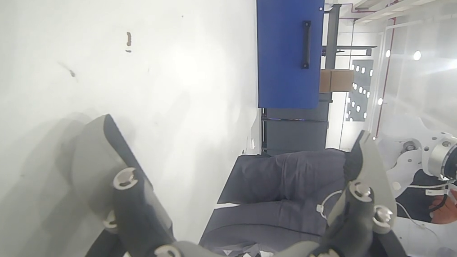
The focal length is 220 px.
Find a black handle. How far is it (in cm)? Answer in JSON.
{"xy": [307, 23], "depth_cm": 61.8}
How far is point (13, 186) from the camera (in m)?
0.070
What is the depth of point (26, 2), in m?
0.071
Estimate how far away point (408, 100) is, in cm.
616.3
